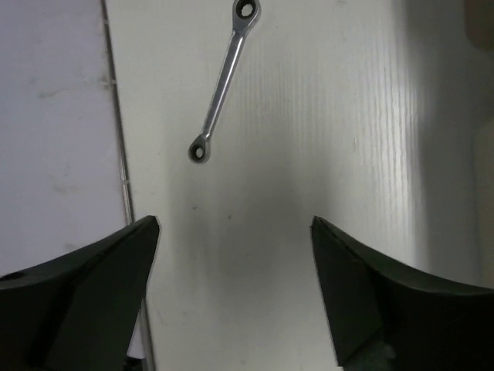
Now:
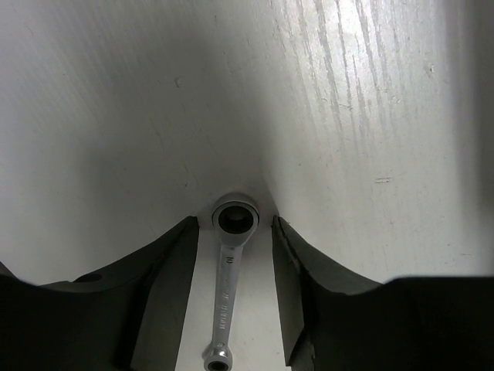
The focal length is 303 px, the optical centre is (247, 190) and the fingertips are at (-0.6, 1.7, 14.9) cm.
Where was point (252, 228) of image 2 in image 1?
[254, 15]
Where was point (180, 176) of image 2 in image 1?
out of view
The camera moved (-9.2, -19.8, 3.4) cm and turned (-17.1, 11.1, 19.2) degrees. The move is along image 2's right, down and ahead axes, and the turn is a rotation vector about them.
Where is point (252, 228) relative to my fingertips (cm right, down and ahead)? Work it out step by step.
Same point in image 1: (254, 15)
Lens distortion: small
Corrected for the turn = (254, 15) rotated by (17.1, -11.1, -19.2) degrees = (94, -124)
Shift in y = -124 - 228 = -352 px
Pixels from centre = -124 - 190 = -314 px
Depth = (focal length × move down - pixels from centre × move ahead) / shift = (303 × (-19.8) - (-314) × 3.4) / (-352) = (-5999.4 - (-1067.6)) / (-352) = -4931.8 / (-352) = 14.0 cm
Right of the camera = (x - centre x) × depth / focal length = (252 - 247) × 14.0 / 303 = 0.2 cm
Down from the camera = (y - centre y) × depth / focal length = (228 - 190) × 14.0 / 303 = 1.8 cm
Offset = (right, down, depth) - fingertips = (0.2, 1.8, 14.0) - (-0.6, 1.7, 14.9) = (0.8, 0.1, -0.9) cm
Would the fingertips close on that exact spot? yes
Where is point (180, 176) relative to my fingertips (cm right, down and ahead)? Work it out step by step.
Same point in image 1: out of view, so can't triangulate
Depth by eye ≈ 13.8 cm
Right of the camera = (x - centre x) × depth / focal length = (180 - 247) × 13.8 / 303 = -3.1 cm
Down from the camera = (y - centre y) × depth / focal length = (176 - 190) × 13.8 / 303 = -0.6 cm
Offset = (right, down, depth) - fingertips = (-3.1, -0.6, 13.8) - (-0.6, 1.7, 14.9) = (-2.5, -2.3, -1.1) cm
Would the fingertips close on that exact spot? no
